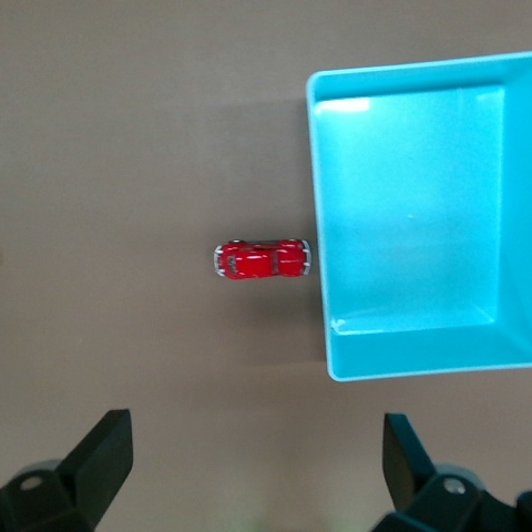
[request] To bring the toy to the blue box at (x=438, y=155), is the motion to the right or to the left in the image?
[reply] right
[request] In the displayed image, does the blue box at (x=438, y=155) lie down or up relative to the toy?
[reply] up
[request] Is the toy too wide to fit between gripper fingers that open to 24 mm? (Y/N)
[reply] Y
